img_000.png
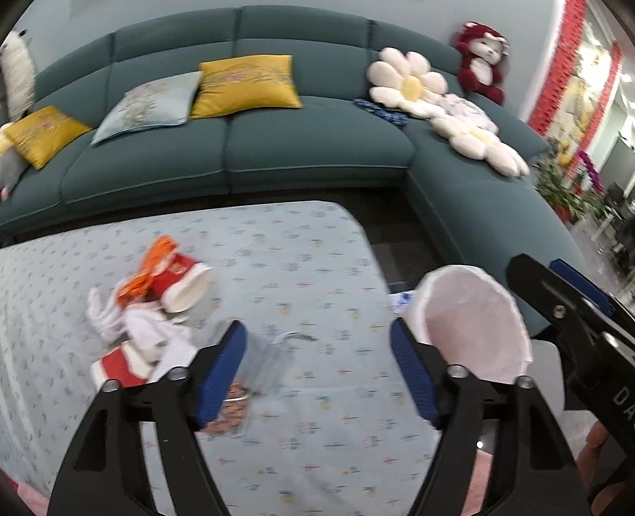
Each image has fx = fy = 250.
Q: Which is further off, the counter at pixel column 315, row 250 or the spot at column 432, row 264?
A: The spot at column 432, row 264 lies farther out.
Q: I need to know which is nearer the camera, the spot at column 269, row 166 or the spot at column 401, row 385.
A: Closer: the spot at column 401, row 385
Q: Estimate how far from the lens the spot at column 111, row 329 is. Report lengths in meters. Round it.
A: Estimated at 0.26m.
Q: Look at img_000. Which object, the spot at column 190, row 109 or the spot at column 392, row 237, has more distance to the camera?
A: The spot at column 392, row 237 lies farther out.
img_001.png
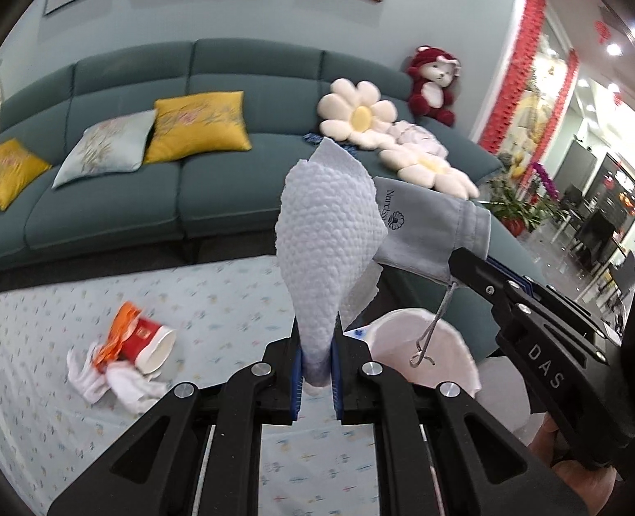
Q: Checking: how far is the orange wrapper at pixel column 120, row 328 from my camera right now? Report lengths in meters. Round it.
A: Close to 0.28m.
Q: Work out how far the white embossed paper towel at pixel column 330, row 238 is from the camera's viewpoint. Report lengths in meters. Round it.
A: Estimated at 0.10m.
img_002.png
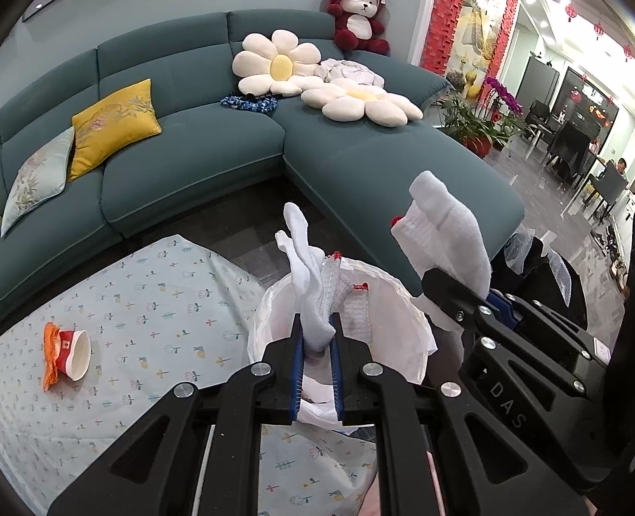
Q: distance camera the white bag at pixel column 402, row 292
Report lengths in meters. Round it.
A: Roughly 0.39m from the viewpoint.
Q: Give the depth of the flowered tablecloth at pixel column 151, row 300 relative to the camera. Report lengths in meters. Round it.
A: 0.35m, roughly.
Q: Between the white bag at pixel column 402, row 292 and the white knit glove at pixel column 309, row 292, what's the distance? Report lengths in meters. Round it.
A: Roughly 0.32m in a straight line.
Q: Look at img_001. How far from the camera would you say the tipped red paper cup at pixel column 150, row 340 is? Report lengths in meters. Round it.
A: Estimated at 0.31m.
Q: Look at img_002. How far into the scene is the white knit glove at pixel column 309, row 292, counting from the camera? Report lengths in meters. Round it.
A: Estimated at 0.11m.
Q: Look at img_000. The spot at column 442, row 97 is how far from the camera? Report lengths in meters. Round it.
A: 1.14m from the camera.
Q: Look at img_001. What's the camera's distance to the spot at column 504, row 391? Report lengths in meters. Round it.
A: The depth is 0.56m.
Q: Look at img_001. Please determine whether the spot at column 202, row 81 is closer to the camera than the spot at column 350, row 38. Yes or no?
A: yes
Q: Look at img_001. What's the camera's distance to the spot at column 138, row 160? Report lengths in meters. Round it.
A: The depth is 0.71m.
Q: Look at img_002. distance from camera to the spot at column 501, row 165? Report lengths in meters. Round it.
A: Estimated at 2.11m.
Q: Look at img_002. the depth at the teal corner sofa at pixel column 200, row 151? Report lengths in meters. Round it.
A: Estimated at 0.72m.
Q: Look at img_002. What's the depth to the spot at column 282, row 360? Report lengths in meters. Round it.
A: Roughly 0.09m from the viewpoint.
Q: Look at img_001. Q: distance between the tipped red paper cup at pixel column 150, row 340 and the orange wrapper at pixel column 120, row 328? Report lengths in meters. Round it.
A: ~0.05m
